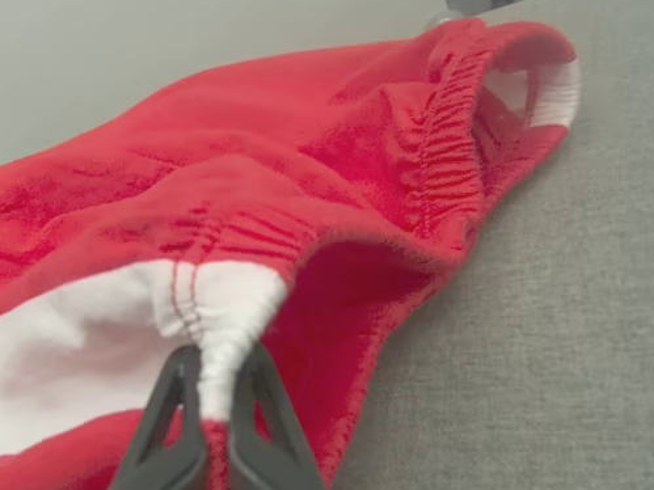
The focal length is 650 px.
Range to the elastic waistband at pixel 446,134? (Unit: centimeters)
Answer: 18.7 cm
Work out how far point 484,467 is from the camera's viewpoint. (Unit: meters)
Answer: 0.139 m
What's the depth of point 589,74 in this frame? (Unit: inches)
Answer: 9.4 in
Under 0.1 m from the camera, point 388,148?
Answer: no
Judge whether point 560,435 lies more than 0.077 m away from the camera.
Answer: yes
